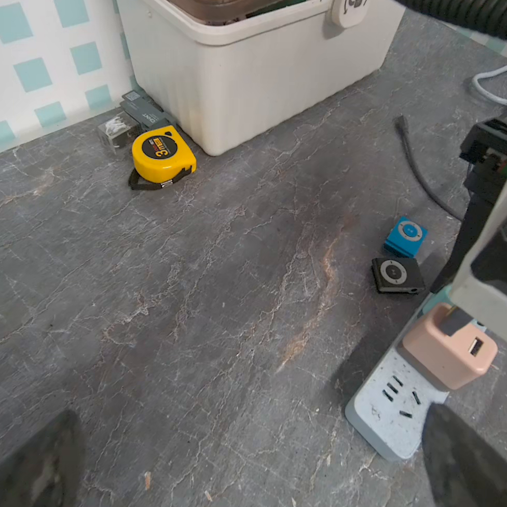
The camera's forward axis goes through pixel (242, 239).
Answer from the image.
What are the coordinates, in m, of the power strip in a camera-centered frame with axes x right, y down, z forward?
0.097, 0.101, 0.233
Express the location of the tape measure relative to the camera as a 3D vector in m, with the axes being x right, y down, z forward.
-0.085, -0.074, 0.342
